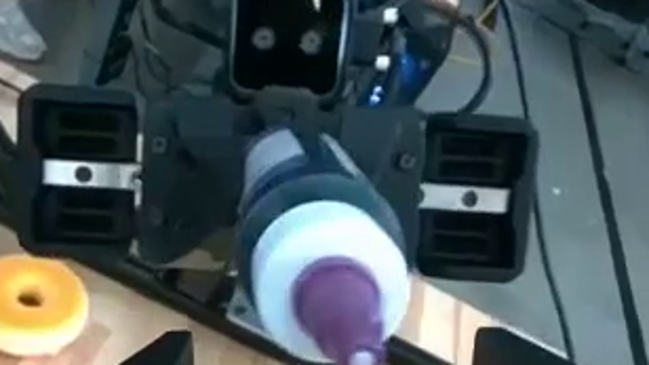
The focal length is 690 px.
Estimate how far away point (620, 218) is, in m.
2.987
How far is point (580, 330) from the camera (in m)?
2.338
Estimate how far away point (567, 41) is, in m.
4.276
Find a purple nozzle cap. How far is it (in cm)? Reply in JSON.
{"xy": [338, 296], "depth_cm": 10.8}
